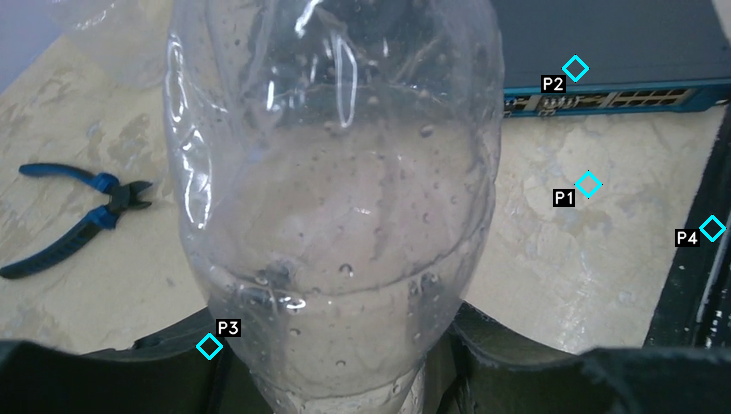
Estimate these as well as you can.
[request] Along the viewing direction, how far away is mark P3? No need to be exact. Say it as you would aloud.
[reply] seven centimetres
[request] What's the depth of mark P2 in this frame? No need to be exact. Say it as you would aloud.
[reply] thirty-three centimetres
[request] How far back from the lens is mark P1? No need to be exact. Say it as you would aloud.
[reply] thirty-three centimetres
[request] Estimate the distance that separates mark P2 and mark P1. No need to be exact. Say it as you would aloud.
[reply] ten centimetres
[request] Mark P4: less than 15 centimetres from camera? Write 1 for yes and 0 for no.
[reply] 0
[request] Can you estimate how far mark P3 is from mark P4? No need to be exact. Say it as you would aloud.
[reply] forty centimetres
